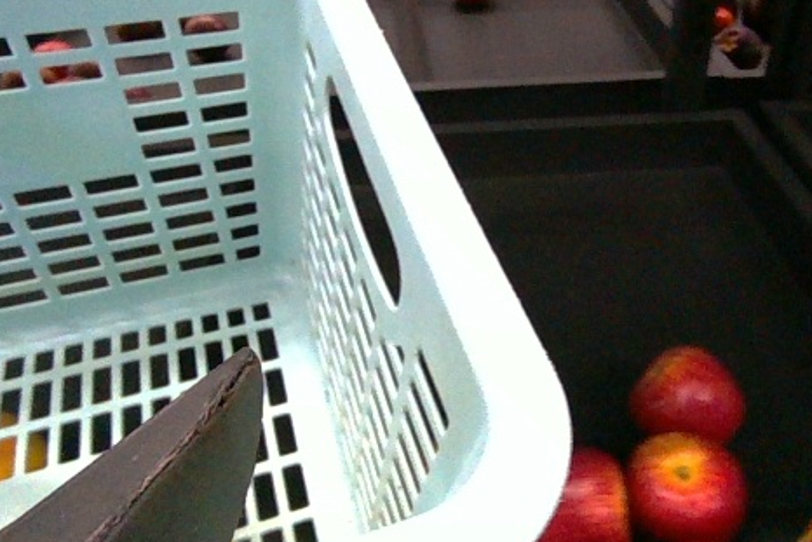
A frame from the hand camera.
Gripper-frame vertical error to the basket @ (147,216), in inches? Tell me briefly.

Go 3.9 in down.

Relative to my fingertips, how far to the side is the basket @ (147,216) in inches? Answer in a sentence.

The lateral shift required before the jaws line up with the basket is 7.1 in to the left.

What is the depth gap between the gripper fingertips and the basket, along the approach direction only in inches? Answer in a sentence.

In the pointing direction, the distance still to close between the jaws and the basket is 8.8 in.

